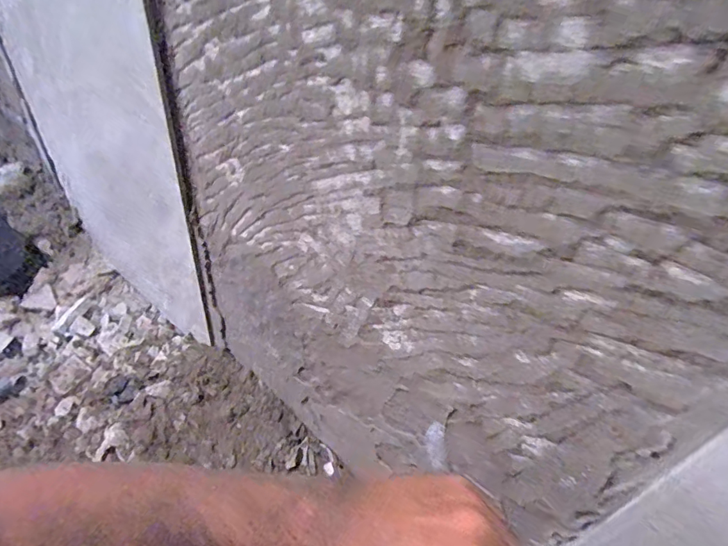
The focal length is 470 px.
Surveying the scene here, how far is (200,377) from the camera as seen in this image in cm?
81.5

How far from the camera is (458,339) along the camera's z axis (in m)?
0.440

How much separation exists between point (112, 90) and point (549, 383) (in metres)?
1.024

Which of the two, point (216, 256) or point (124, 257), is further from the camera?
point (124, 257)

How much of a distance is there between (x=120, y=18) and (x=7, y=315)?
659mm

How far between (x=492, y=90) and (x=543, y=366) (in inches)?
8.52

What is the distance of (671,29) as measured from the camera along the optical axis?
23.1 centimetres

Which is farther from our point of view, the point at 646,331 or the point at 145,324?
the point at 145,324

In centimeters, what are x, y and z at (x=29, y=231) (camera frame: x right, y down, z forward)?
(-85.8, -10.6, 118.0)

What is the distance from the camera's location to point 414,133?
0.360 metres

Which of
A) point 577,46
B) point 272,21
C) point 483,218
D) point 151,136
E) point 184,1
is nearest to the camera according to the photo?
point 577,46

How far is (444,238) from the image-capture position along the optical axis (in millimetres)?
388

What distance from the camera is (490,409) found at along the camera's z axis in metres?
0.460

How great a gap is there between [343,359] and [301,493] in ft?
0.985

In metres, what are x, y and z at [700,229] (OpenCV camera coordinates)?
(0.183, -0.024, 0.265)

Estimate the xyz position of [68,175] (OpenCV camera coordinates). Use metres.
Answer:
(-0.722, -0.239, 1.128)

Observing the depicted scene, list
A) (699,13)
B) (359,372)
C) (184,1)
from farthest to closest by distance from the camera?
(359,372), (184,1), (699,13)

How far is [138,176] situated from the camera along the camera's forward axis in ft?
3.625

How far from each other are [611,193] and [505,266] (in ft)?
0.313

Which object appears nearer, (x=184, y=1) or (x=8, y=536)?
(x=8, y=536)

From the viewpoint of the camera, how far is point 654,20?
0.767ft

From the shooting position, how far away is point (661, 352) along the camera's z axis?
1.038ft

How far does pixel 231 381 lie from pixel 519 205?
0.626 meters
